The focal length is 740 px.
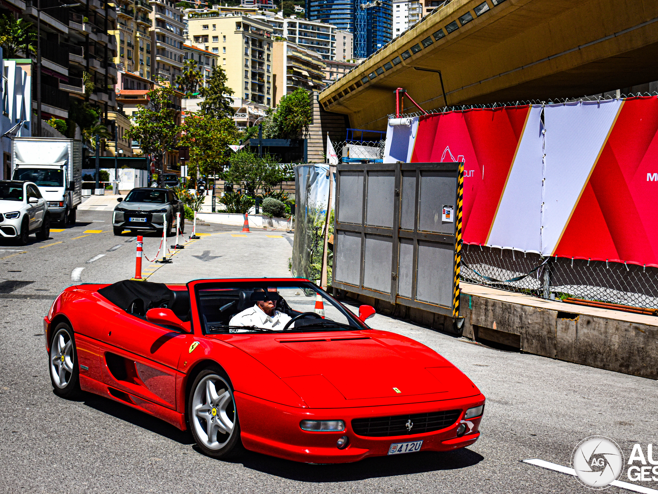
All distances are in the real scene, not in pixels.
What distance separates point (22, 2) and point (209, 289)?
68.2 meters

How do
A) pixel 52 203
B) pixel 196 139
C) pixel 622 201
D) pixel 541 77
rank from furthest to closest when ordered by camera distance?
pixel 196 139, pixel 52 203, pixel 541 77, pixel 622 201

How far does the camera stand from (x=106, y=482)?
4453 millimetres

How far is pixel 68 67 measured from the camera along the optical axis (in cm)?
7410

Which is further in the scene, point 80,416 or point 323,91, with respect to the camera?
point 323,91

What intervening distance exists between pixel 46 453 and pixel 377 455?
2230 millimetres

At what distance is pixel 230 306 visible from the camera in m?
5.82

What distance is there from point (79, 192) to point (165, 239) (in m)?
15.6

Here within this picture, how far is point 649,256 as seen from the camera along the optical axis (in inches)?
351

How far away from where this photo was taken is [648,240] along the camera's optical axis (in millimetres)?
8889

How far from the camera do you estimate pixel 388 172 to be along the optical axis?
11859 millimetres

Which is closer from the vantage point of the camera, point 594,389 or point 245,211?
point 594,389

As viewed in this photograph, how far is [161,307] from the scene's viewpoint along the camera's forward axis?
593cm

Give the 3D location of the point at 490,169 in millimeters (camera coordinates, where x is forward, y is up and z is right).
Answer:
(11424, 1196, 2484)

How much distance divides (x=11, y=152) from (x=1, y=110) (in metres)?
17.3

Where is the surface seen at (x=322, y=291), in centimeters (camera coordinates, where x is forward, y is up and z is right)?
(609, -36, -6)

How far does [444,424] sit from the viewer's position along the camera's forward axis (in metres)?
4.74

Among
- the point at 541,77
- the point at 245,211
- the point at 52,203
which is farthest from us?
the point at 245,211

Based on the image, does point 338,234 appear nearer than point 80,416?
No

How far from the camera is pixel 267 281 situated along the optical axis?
19.8ft

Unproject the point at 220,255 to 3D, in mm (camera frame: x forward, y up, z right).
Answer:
(20949, -227, -3059)

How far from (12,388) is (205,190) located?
52.5m

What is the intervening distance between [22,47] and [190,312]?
59905 millimetres
